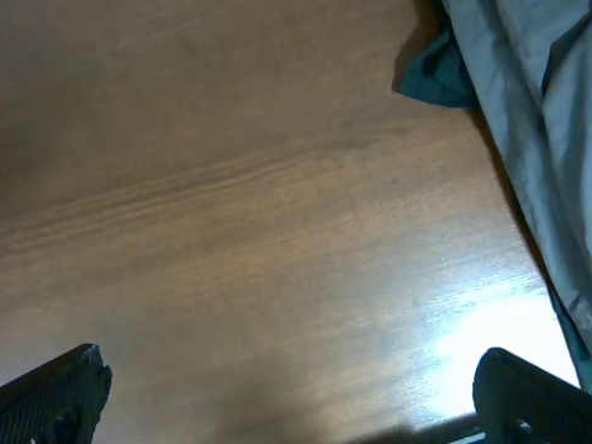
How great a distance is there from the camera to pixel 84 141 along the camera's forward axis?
42.8cm

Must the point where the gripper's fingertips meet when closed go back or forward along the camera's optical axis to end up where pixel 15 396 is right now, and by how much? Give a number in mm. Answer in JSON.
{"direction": "back", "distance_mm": 30}

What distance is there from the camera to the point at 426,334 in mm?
430

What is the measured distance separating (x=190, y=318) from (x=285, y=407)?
0.14 meters

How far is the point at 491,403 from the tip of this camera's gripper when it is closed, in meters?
0.05

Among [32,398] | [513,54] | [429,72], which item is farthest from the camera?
[429,72]

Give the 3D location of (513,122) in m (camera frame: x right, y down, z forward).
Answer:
(0.215, -0.098, 0.396)

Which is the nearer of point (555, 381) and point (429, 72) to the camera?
point (555, 381)

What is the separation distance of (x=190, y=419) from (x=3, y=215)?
30.1cm

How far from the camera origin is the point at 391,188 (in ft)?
1.41

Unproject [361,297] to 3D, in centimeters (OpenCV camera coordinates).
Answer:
(7.0, 8.1, 43.0)

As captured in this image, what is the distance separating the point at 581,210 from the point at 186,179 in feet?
1.26

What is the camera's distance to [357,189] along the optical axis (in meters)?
0.43

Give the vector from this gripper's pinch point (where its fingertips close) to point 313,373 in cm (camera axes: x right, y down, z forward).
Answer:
(2.1, 12.7, 33.4)

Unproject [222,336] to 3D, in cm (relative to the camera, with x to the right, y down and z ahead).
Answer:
(-7.9, 12.2, 42.9)

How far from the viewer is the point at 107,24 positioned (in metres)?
0.43

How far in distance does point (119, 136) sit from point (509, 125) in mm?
406

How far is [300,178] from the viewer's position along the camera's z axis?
0.43 meters

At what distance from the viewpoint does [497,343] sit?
1.413ft

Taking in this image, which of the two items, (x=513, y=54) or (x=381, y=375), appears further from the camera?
(x=381, y=375)

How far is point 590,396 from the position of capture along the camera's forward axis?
0.225 feet

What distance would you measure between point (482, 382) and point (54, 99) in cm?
48.5

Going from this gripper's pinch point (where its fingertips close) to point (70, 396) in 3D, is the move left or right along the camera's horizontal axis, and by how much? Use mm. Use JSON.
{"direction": "left", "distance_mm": 44}

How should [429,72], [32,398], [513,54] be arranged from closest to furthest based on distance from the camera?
[32,398] → [513,54] → [429,72]

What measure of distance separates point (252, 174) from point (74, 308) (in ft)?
0.79

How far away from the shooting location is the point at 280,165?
1.410 ft

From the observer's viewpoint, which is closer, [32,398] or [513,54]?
[32,398]
